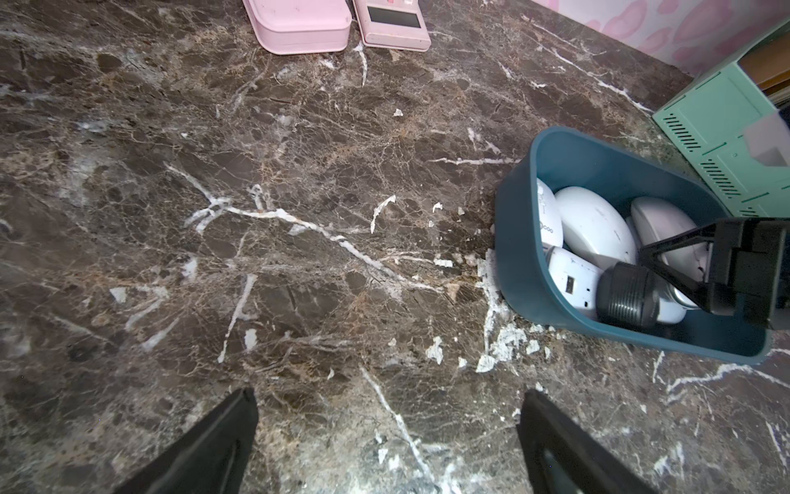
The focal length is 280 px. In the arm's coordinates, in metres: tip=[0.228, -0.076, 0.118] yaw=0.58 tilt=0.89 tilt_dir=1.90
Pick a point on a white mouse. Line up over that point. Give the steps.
White mouse: at (599, 239)
Going straight down, the gripper lands at: (341, 384)
Gap right in the image ≈ 0.229 m
Gap up in the image ≈ 0.112 m
Image right, in the arm's axes = (cos(yaw), sin(yaw)) = (cos(0.58), sin(0.58)) = (0.836, 0.548)
Image up, in the arm's axes = (-sin(yaw), cos(yaw)) = (-0.548, 0.836)
Move = gap right × image right + gap up × image up = 0.229 × (0.836, 0.548) + 0.112 × (-0.548, 0.836) = (0.130, 0.219) m
Target = tip + move = (0.228, -0.076) + (0.130, 0.219) = (0.358, 0.143) m
Length of the move = √(0.130² + 0.219²) = 0.255 m
Lined up before the move (within 0.02 m)? 0.255 ≥ 0.02, so no
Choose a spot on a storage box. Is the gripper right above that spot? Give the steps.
Storage box: at (297, 26)
Going straight down, the gripper lands at: (341, 384)
Gap right in the image ≈ -0.058 m
Gap up in the image ≈ 0.272 m
Image right, in the arm's axes = (cos(yaw), sin(yaw)) = (cos(0.58), sin(0.58)) = (0.836, 0.548)
Image up, in the arm's axes = (-sin(yaw), cos(yaw)) = (-0.548, 0.836)
Move = gap right × image right + gap up × image up = -0.058 × (0.836, 0.548) + 0.272 × (-0.548, 0.836) = (-0.198, 0.196) m
Target = tip + move = (0.228, -0.076) + (-0.198, 0.196) = (0.030, 0.120) m
Length of the move = √((-0.198)² + 0.196²) = 0.279 m
Lined up (within 0.02 m)? 0.279 ≥ 0.02, so no
